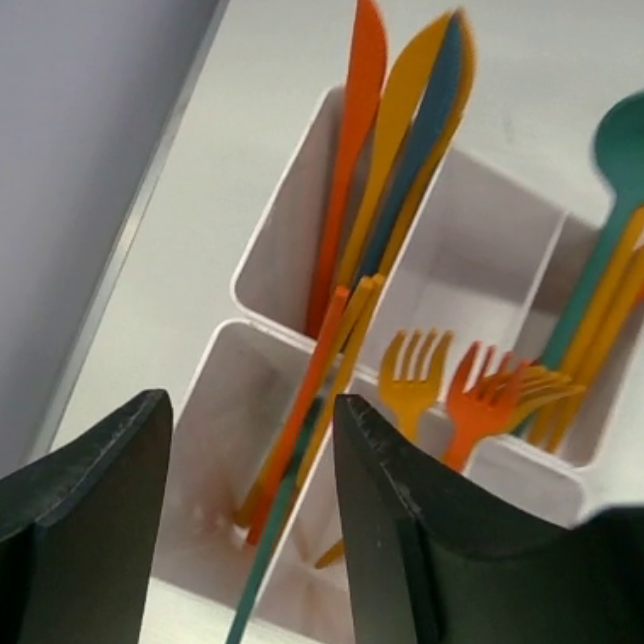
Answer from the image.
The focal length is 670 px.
Give me the range from the camera to the containers at (279,243). Measure in inches. Answer in a sentence. The camera depth at the containers at (279,243) is 10 inches.
